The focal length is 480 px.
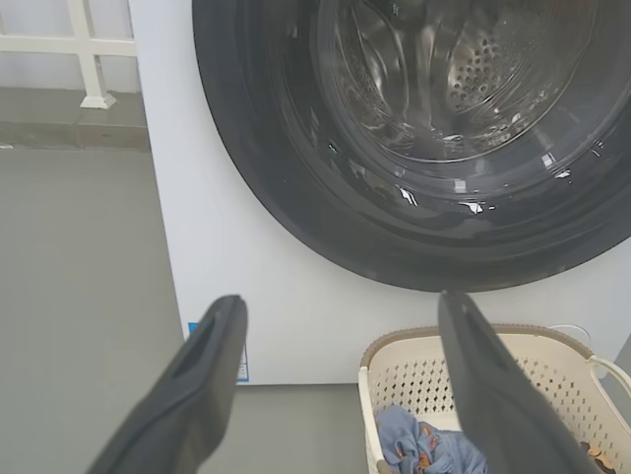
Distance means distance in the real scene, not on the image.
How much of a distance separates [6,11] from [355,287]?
1.054 metres

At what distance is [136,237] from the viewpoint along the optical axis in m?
0.918

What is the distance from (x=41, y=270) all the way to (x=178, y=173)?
505 millimetres

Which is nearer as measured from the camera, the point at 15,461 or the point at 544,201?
the point at 544,201

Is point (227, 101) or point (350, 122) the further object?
point (350, 122)

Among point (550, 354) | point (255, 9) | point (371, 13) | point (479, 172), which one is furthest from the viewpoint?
point (550, 354)

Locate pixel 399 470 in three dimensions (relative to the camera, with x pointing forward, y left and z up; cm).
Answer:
(50.5, -8.8, -24.1)

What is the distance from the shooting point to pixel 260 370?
61.3cm

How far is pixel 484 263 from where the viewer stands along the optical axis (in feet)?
1.588

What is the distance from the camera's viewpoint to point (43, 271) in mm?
827

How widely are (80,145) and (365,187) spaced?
0.992m

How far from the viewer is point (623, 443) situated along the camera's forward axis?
47.8cm

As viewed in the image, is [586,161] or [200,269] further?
[200,269]

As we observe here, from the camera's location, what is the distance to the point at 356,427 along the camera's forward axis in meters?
0.607

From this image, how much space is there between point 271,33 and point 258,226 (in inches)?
7.37

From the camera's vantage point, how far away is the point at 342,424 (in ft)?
2.004

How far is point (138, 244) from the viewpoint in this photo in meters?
0.896

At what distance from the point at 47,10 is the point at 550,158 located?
1108mm

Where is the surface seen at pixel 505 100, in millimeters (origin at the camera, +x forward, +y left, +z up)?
(472, -191, 137)

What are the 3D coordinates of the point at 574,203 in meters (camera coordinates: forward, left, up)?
(0.456, -0.253, 0.032)

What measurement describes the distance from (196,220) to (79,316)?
0.371 metres

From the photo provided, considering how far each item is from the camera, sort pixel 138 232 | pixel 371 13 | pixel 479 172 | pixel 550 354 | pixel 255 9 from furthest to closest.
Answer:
1. pixel 138 232
2. pixel 550 354
3. pixel 479 172
4. pixel 371 13
5. pixel 255 9

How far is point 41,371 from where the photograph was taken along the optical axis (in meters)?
0.665
